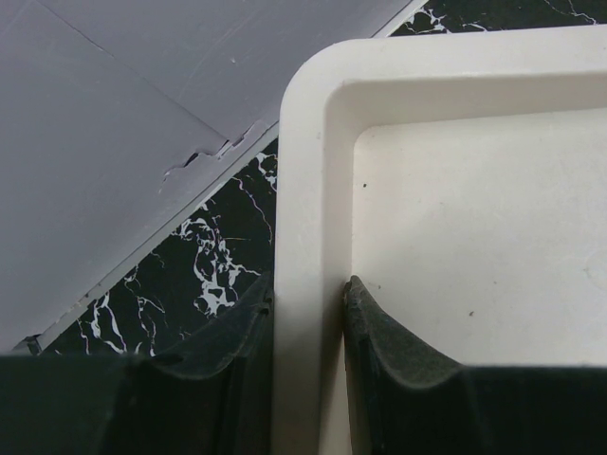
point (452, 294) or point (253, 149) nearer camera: point (452, 294)
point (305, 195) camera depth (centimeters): 12.3
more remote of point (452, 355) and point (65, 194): point (65, 194)
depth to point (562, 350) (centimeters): 12.6
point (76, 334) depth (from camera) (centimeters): 50.2
